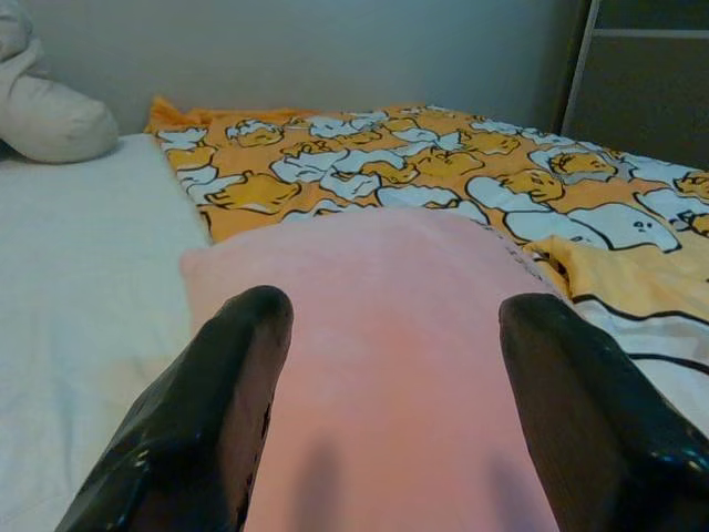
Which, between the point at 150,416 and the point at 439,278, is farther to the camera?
the point at 439,278

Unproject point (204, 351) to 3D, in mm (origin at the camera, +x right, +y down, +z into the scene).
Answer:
(-25, 14, 72)

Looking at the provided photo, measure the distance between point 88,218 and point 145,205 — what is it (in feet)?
0.262

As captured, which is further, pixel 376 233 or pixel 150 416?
pixel 376 233

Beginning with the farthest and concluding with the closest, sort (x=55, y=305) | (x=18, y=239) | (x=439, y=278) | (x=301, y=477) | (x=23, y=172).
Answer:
(x=23, y=172)
(x=18, y=239)
(x=55, y=305)
(x=439, y=278)
(x=301, y=477)

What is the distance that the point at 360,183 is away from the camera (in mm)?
740

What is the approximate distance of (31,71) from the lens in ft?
2.708

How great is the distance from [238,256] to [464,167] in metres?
0.601

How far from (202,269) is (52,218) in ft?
1.526

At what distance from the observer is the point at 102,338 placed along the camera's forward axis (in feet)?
1.351

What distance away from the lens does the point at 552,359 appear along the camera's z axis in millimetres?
79

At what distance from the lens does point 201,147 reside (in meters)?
0.904

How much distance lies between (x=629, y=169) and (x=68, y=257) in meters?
0.897

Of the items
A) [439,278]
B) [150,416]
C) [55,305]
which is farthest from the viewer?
[55,305]

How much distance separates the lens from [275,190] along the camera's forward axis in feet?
2.340

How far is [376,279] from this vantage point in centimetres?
24.5

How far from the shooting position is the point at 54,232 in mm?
602

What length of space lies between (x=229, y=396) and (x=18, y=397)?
0.386 metres

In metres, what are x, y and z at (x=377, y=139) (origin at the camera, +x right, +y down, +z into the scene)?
(0.040, -0.283, 0.994)

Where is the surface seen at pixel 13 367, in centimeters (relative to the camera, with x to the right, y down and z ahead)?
(-29.3, 8.5, 37.9)

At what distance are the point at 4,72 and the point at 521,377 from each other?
103.9 cm

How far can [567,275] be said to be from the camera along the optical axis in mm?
401

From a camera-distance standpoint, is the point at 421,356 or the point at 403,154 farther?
the point at 403,154
